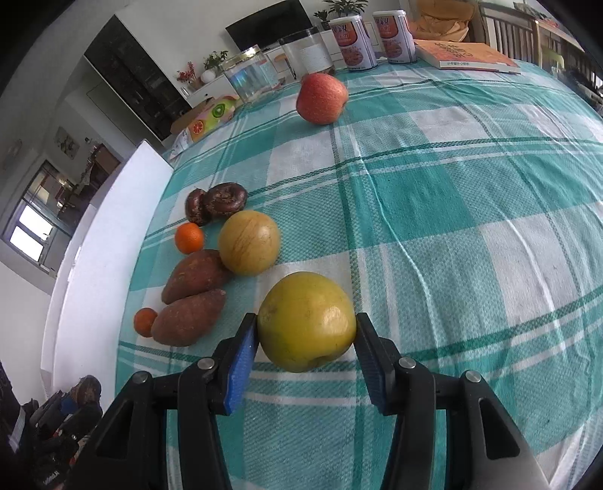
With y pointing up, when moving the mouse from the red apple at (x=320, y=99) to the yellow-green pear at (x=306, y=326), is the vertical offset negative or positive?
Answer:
Negative.
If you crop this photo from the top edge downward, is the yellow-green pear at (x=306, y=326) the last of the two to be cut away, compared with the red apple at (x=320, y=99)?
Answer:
Yes.
